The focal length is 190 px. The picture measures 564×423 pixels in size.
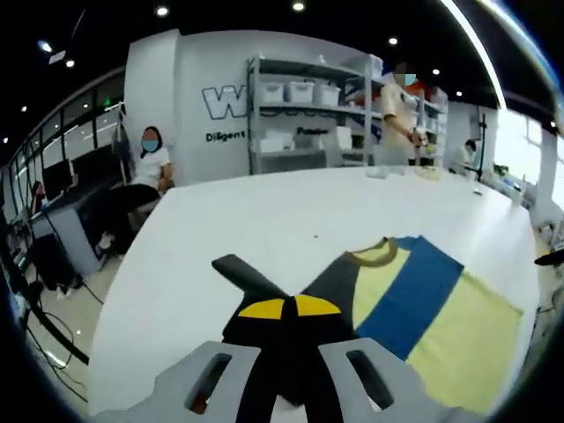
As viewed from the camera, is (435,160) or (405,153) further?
(435,160)

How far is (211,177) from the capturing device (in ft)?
7.785

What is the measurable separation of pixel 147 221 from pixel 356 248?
2.051ft

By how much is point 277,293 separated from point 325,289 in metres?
0.185

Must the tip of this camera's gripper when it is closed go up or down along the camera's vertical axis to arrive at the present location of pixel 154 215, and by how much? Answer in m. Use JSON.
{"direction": "up", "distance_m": 0.035}

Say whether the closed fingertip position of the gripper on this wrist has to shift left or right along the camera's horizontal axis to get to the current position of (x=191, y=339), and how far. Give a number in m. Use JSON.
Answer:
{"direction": "left", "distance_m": 0.128}

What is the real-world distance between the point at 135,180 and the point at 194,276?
179.7cm

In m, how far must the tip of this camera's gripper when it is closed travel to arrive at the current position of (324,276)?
0.205

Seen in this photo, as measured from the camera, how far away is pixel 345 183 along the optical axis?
0.793m

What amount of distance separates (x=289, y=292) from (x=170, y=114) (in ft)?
7.444

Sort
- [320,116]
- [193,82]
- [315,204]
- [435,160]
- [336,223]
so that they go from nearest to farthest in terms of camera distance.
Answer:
[336,223], [315,204], [193,82], [320,116], [435,160]

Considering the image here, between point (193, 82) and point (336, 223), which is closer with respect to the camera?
point (336, 223)

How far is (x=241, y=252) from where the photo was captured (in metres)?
0.378

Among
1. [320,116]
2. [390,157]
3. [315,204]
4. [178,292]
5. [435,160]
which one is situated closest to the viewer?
[178,292]

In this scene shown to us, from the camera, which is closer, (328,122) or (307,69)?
(307,69)

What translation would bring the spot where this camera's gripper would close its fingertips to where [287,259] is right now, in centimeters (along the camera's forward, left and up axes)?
(23.2, -0.6, -4.4)

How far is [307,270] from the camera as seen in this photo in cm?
32.7

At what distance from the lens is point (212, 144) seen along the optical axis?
87.77 inches

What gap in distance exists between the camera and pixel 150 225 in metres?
0.480

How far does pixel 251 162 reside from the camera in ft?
8.228

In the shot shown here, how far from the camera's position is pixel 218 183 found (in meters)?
0.832

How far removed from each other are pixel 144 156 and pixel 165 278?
1843mm

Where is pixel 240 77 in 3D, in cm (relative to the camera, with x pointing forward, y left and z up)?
(197.9, 61.0, 178.4)

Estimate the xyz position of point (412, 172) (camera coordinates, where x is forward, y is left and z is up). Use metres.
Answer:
(1.094, -0.906, 0.276)

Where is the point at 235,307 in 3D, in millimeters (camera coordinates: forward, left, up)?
(252, 77, -147)

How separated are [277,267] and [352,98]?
10.648 ft

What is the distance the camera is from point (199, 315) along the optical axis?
0.230 metres
